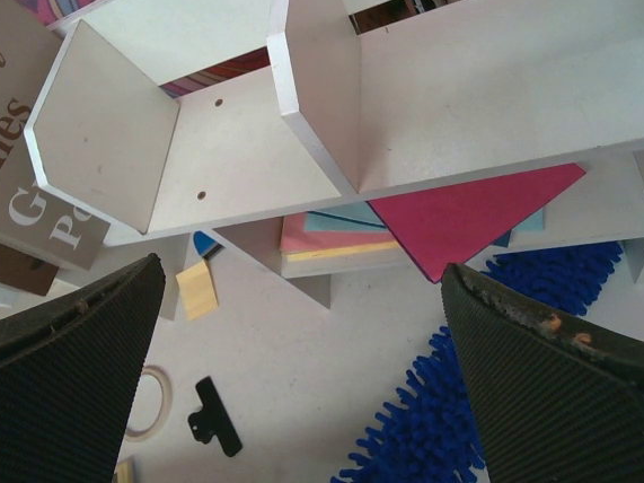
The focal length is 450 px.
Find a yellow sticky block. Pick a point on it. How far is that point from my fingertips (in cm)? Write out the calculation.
Where the fingertips would meet: pixel (302, 269), depth: about 14.9 cm
Yellow sticky block: pixel (199, 297), depth: about 63.5 cm
Forward = object depth - fingertip depth = 63.5 - 14.9 = 48.6 cm
Right of the fingertips: about -15.2 cm
Down from the fingertips: about 9.7 cm
Distance = sqrt(forward^2 + right^2 + down^2) = sqrt(48.6^2 + (-15.2)^2 + 9.7^2) = 51.8 cm
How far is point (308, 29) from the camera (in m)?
0.249
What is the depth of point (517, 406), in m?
0.098
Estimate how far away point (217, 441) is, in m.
0.529
